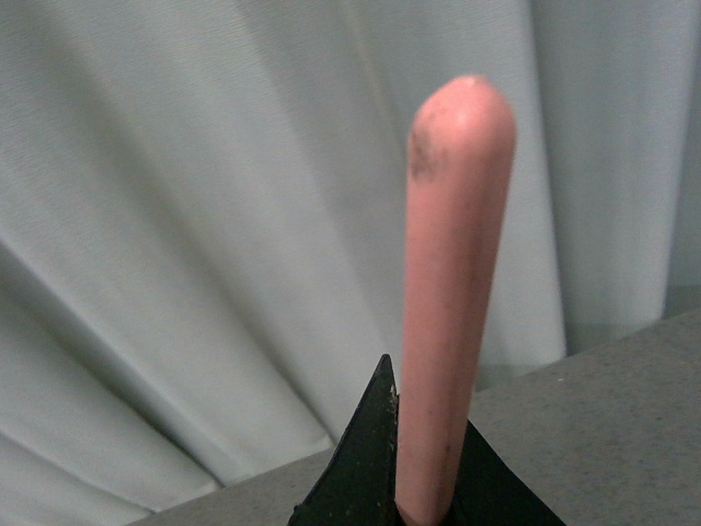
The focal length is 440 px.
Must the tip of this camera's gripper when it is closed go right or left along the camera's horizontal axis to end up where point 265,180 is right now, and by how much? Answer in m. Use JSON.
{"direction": "left", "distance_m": 0.067}

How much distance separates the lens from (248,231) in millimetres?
338

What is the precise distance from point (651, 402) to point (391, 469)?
446 mm

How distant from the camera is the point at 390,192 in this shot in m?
0.325

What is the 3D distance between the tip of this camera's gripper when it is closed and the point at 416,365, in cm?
4.6

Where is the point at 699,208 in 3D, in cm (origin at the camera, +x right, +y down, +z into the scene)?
(36.1, -6.2, 44.7)

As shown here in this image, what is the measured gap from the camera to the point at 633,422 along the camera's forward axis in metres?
0.396

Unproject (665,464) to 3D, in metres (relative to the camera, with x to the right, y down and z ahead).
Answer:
(0.265, 0.165, 0.364)

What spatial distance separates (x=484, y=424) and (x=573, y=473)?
0.089m

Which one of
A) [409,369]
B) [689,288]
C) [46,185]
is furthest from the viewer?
[689,288]

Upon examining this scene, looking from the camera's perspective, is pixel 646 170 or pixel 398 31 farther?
pixel 646 170

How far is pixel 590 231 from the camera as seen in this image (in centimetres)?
43.1

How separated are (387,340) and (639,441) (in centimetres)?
24.0

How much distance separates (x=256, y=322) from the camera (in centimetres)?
39.7

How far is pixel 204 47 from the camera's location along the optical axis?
9.81 inches

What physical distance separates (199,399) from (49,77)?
269 millimetres

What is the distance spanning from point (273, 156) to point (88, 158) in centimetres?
11.4

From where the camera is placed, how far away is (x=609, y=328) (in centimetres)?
49.9

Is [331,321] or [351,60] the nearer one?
[351,60]

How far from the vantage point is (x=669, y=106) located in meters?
0.324

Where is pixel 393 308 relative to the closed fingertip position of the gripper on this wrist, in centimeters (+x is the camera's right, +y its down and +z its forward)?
(2.9, 1.2, 27.5)

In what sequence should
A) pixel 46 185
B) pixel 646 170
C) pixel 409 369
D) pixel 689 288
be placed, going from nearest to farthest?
1. pixel 409 369
2. pixel 46 185
3. pixel 646 170
4. pixel 689 288

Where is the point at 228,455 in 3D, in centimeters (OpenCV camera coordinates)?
(-12.8, 19.5, 45.3)

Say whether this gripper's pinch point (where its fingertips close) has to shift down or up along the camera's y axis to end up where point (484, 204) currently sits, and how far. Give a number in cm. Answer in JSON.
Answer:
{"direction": "up", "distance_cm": 2.9}

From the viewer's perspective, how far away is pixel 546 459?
400mm

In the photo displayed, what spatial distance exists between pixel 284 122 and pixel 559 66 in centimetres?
22.6

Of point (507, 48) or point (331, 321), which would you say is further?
point (331, 321)
